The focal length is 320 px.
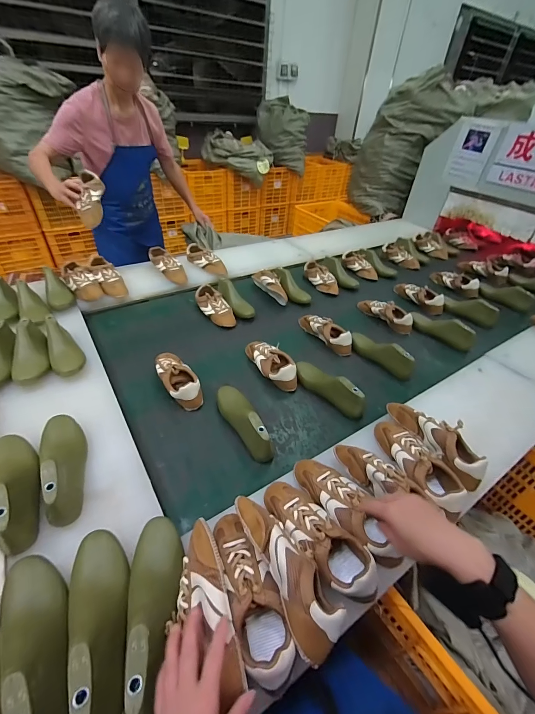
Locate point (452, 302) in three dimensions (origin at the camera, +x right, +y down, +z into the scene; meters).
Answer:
(0.766, -0.225, 1.309)

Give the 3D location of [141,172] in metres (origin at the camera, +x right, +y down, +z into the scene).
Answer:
(-0.572, -0.836, 1.433)

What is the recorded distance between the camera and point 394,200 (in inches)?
83.25

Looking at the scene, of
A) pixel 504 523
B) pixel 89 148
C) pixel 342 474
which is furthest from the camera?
pixel 89 148

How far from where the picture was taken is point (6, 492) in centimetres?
49.0

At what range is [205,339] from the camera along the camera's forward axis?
1.04 metres

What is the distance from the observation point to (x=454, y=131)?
1.70 m

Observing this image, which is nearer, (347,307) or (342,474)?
(342,474)

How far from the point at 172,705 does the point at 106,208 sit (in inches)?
65.15

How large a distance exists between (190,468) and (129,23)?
141.1 cm

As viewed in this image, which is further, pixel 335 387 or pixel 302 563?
pixel 335 387

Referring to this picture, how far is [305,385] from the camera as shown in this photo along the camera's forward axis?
2.807 ft

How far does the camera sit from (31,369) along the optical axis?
0.78m

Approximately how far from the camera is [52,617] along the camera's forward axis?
1.374 ft

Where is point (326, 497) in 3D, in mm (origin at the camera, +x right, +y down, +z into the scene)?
(104, 249, 559)

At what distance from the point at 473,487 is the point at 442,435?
107 millimetres

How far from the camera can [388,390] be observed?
881 millimetres

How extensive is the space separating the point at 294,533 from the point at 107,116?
157.9cm

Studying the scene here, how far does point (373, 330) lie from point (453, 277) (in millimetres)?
574

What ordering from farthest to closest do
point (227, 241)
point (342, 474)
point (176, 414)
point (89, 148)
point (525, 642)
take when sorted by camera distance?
point (227, 241) → point (89, 148) → point (176, 414) → point (342, 474) → point (525, 642)

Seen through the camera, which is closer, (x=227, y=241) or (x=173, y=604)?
(x=173, y=604)

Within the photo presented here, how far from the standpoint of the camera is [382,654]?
0.70m

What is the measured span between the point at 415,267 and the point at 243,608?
1.59 m
